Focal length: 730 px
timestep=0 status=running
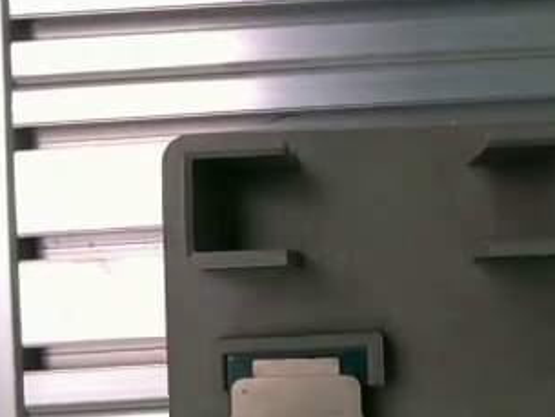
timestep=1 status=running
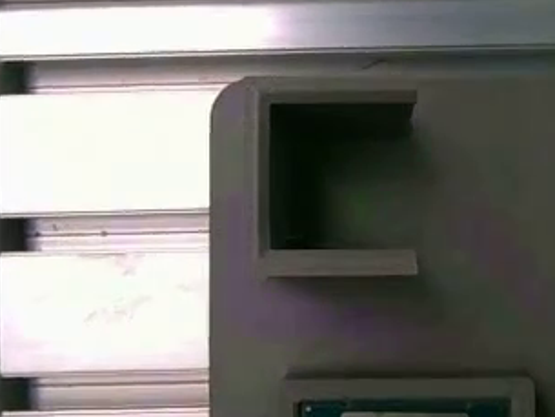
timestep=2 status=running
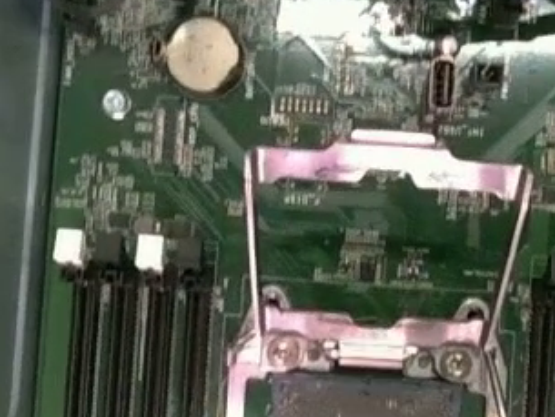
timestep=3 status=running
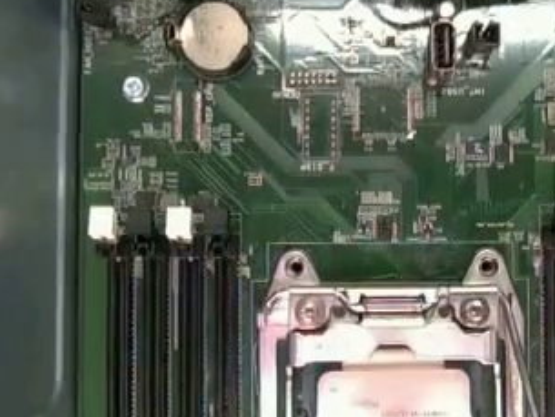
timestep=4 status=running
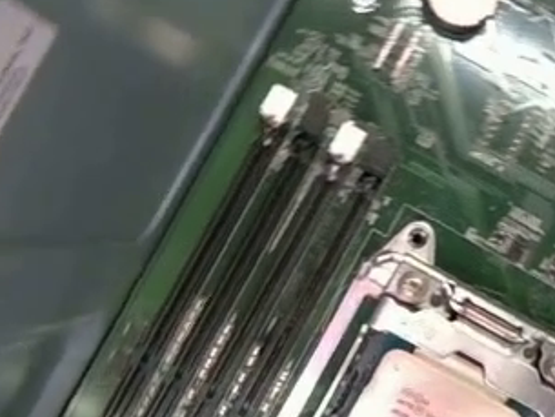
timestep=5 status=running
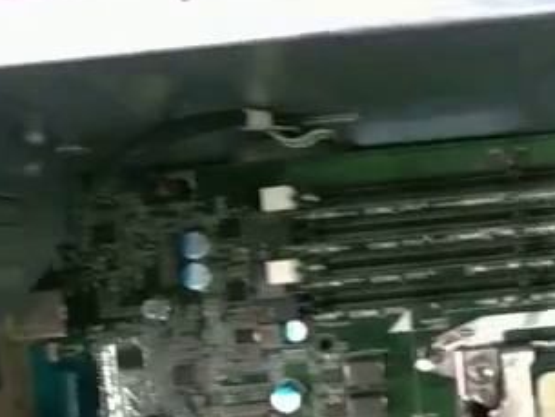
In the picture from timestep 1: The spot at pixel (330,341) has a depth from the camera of 17.3 centimeters.
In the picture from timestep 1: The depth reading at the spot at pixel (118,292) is 18.6 centimeters.
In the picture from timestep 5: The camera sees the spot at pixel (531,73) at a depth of 14.7 centimeters.
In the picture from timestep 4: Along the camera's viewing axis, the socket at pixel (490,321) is 19.1 centimeters out.
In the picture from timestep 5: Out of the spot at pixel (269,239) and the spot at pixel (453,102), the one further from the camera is the spot at pixel (269,239).
